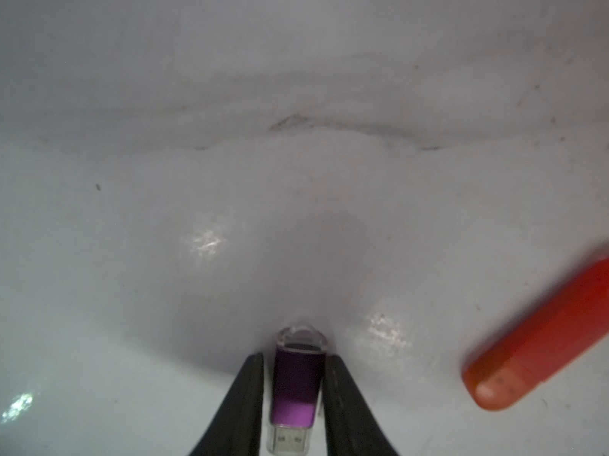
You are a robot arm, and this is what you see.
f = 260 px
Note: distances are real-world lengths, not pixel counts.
A straight line from pixel <38, 33> to pixel <53, 57> would be 6 mm long.
In this image, the depth of pixel <456, 129> is roughly 72 mm.
The range from the camera to pixel <53, 57> is 66 mm.
Pixel <6, 256> sits 82 mm from the camera.
